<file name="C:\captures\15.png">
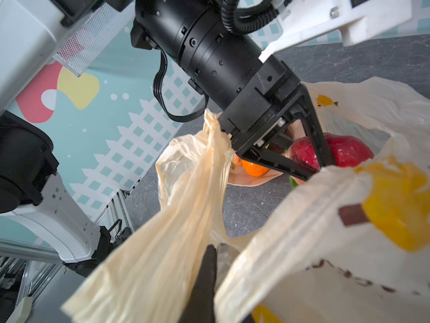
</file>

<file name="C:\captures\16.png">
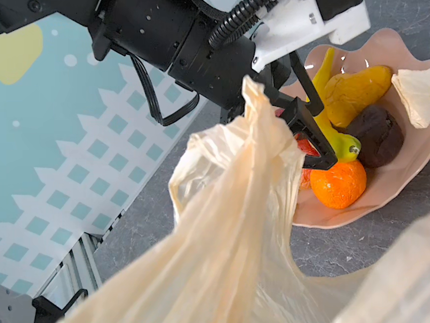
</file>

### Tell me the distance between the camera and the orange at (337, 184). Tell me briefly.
0.329 m or so.

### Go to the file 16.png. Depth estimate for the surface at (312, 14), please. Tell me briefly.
Depth: 0.226 m.

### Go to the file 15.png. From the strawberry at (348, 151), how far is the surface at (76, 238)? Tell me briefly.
About 0.403 m.

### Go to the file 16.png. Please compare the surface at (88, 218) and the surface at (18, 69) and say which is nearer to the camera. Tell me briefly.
The closer one is the surface at (18, 69).

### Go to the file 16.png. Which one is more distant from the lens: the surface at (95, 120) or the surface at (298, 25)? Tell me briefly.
The surface at (95, 120) lies farther out.

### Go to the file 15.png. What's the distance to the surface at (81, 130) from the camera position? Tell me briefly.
About 0.582 m.

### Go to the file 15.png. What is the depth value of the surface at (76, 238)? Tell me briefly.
I'd estimate 0.313 m.

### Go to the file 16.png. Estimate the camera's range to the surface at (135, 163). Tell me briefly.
The depth is 0.765 m.

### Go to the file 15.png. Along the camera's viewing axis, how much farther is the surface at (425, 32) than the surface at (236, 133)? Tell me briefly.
Around 0.219 m deeper.

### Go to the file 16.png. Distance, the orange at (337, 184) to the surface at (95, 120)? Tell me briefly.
They're about 0.522 m apart.

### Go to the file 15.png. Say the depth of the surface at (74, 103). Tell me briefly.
That's 0.549 m.

